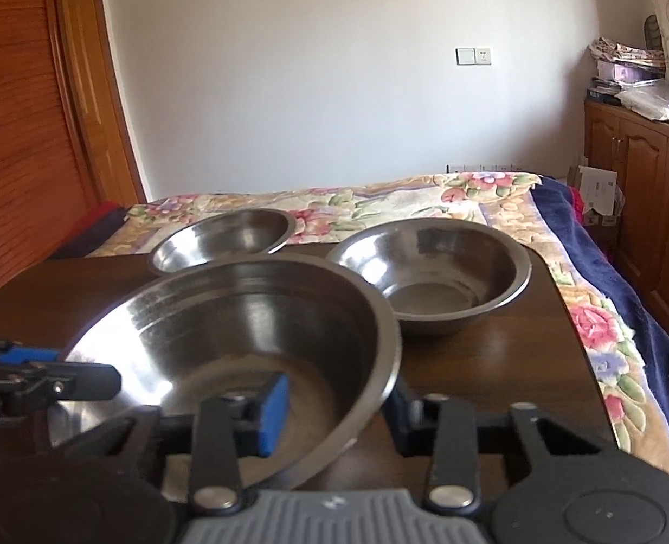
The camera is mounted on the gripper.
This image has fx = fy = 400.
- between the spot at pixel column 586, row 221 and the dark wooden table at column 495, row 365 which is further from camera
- the spot at pixel column 586, row 221
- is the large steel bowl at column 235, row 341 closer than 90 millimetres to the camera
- no
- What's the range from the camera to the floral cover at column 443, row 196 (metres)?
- 1.139 metres
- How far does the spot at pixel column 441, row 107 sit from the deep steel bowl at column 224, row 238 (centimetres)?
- 170.7 centimetres
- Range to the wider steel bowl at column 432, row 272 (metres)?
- 0.283 metres
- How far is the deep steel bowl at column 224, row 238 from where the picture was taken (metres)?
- 0.360 metres
